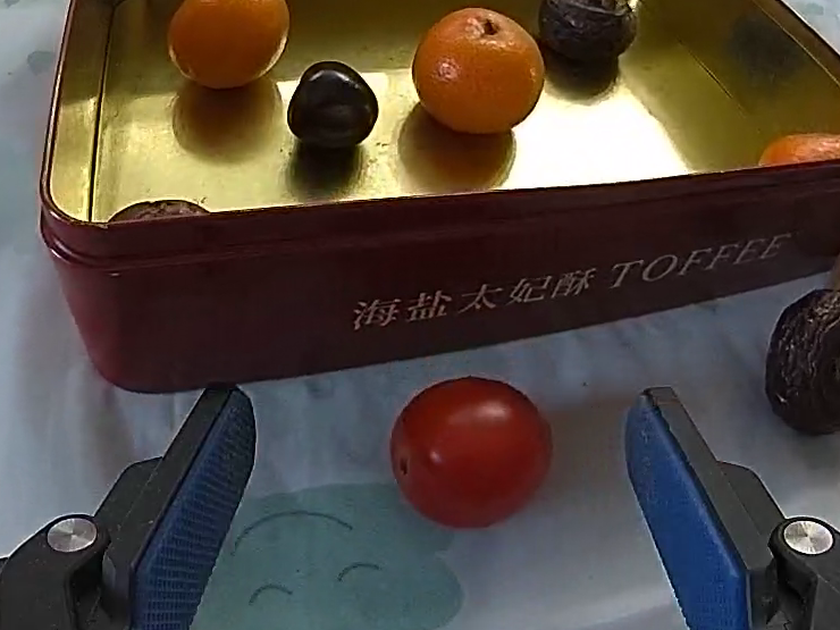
In this image, is the small dark fruit at (330, 107) narrower than 1 centimeter? Answer yes or no.
No
How far is the small dark fruit at (330, 107) from where the picture was taken in cm? Just the number.
18.9
how far between the tomato at (469, 445) and the wrinkled dark fruit at (822, 347)
Give it in cm. Just the number.
10.0
